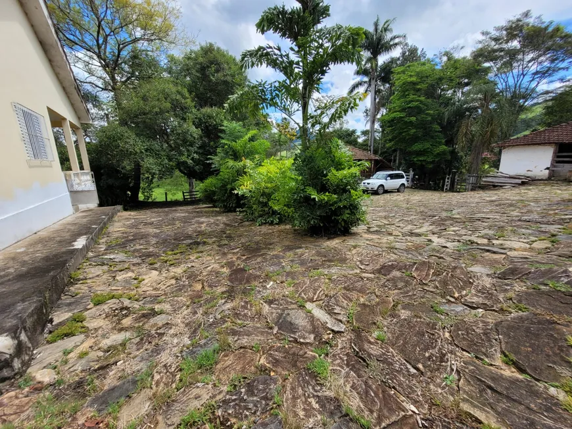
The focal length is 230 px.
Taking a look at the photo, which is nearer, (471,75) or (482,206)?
(482,206)

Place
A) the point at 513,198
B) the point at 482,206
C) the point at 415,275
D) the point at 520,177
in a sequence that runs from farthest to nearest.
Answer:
the point at 520,177 > the point at 513,198 > the point at 482,206 > the point at 415,275

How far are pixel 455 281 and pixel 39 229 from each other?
6.34 meters

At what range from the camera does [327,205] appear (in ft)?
13.2

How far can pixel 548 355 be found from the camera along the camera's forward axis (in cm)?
140

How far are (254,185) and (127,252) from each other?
302cm

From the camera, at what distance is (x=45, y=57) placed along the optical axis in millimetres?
5523

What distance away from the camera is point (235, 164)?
7.32 metres

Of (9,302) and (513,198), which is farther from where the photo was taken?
(513,198)

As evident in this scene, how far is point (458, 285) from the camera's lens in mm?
2266

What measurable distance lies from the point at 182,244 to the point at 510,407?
4.28 meters

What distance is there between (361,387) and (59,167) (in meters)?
7.52

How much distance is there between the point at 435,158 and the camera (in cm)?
1820

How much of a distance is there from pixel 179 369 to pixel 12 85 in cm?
569

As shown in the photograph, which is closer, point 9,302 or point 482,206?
point 9,302

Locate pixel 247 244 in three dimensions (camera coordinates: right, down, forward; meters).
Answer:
(-0.69, 0.53, 4.16)

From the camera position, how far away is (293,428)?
45.2 inches

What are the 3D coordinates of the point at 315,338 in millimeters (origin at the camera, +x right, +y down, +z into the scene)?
(222, 921, 1734)

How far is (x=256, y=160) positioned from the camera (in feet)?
24.0

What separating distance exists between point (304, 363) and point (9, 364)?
1822 millimetres

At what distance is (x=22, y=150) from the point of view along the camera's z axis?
3.97 meters

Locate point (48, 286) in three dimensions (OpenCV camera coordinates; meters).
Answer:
(-2.14, 0.65, 2.10)

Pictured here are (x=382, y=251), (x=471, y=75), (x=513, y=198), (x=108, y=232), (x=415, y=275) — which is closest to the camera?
(x=415, y=275)
